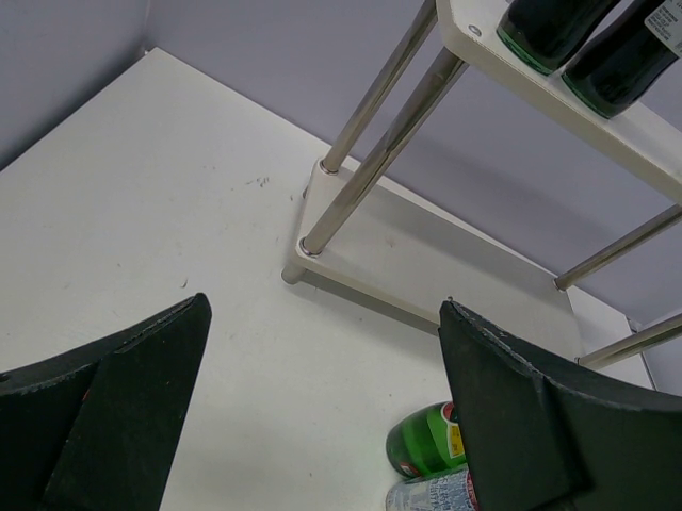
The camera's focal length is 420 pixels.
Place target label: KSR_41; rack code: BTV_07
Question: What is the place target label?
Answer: The place target label is KSR_41.

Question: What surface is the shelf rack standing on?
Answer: A white, flat surface

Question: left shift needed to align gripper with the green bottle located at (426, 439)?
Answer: nope

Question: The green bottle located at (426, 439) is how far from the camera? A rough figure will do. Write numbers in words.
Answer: forty-two centimetres

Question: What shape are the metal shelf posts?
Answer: Long, thin cylinders

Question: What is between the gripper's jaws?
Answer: Nothing is held between the open jaws.

